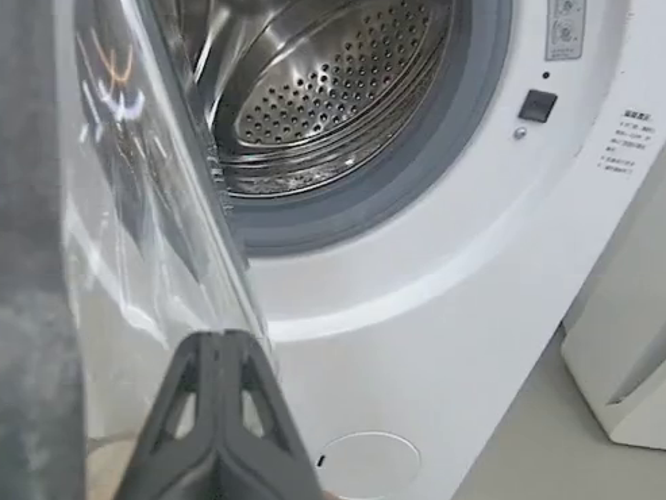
Can you tell how far point (469, 7) is from the camera? I need it in centimetres. Roughly is fine. Format: JSON Answer: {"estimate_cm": 48}
I'd like the distance from the camera to point (362, 429). I need it in centimetres. Roughly is fine. Format: JSON Answer: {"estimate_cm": 65}
Along the viewing direction, how far away is point (230, 125)? I need it in centimetres. Roughly is fine. Format: JSON Answer: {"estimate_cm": 83}
Let me check the distance from point (364, 39) to point (358, 396). I need it in centimetres. Roughly is fine. Format: JSON Answer: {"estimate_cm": 37}
